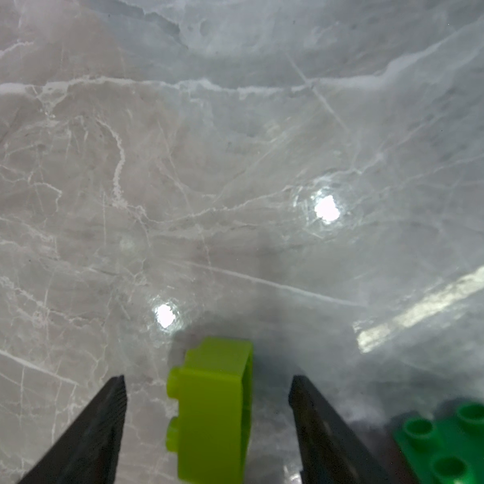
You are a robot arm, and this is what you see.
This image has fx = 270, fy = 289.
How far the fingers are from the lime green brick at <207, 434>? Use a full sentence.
From the end effector fingertips to the lime green brick at <207, 434> it is 0.5 inches.
